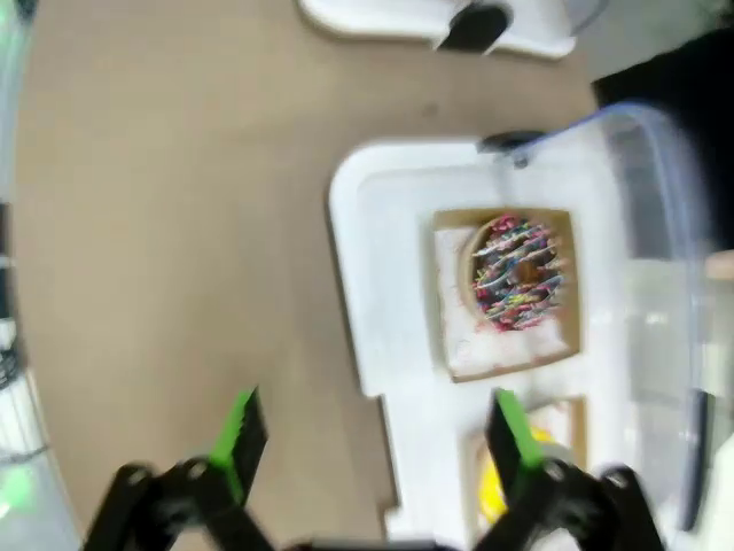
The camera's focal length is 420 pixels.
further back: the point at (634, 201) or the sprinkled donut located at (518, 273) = point at (634, 201)
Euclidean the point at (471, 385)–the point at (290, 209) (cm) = 20
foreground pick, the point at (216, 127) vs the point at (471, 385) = point at (216, 127)
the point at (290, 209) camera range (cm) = 30
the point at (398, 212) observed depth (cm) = 32
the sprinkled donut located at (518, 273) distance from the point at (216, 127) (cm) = 26
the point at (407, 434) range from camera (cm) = 31
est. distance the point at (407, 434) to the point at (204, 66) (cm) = 33
